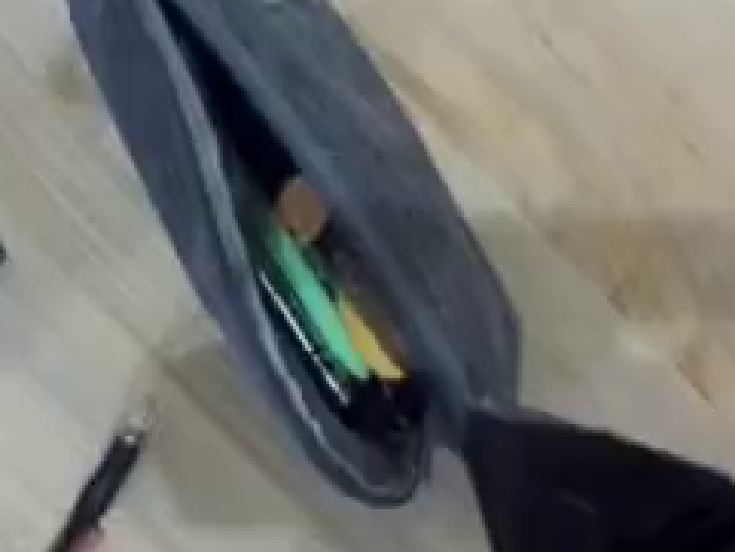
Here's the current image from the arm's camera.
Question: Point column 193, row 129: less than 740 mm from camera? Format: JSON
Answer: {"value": true}

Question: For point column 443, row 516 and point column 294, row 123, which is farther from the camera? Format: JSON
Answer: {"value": "point column 443, row 516"}

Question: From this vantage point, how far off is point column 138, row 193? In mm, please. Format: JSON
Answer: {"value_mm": 413}

